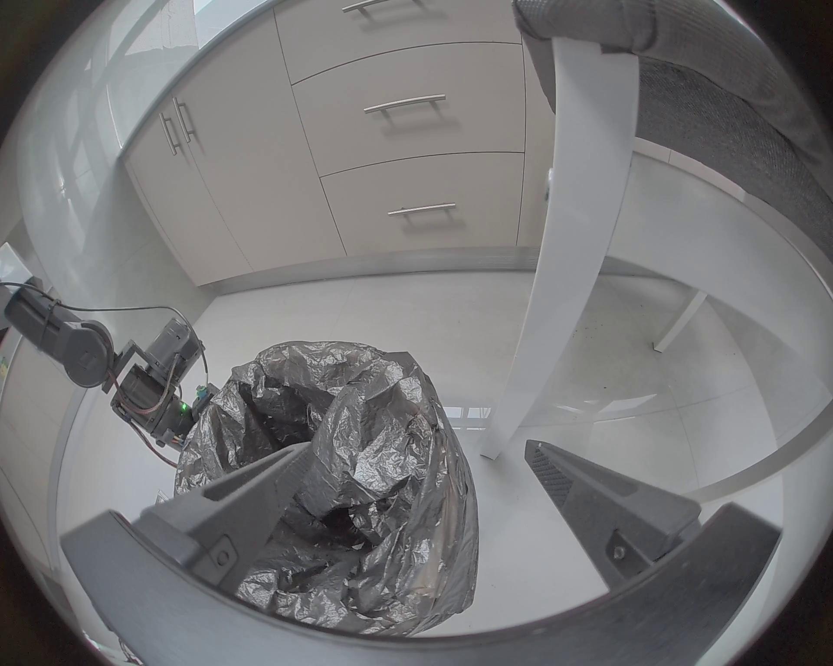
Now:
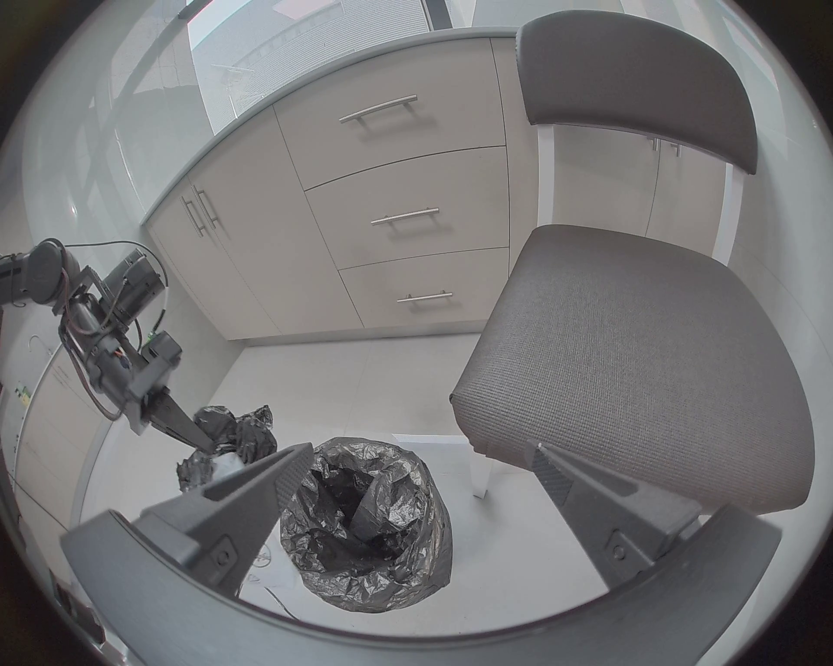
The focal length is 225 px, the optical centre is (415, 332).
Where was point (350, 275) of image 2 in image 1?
[334, 184]
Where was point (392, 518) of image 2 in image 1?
[361, 474]
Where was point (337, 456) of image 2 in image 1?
[282, 363]
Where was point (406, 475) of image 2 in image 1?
[392, 386]
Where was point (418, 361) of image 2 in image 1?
[410, 297]
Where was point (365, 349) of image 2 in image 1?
[348, 287]
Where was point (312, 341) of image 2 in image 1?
[288, 282]
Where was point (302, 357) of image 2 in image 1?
[275, 299]
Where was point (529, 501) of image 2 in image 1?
hidden
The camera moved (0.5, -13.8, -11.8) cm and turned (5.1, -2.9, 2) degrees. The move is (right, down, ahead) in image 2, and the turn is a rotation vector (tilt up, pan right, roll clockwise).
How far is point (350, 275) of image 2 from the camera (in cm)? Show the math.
In image 1: (334, 184)
Lens distortion: too large to triangulate
Estimated depth ~ 60.5 cm
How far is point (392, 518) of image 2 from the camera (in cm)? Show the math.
In image 1: (361, 474)
Lens distortion: too large to triangulate
Estimated depth ~ 24.1 cm
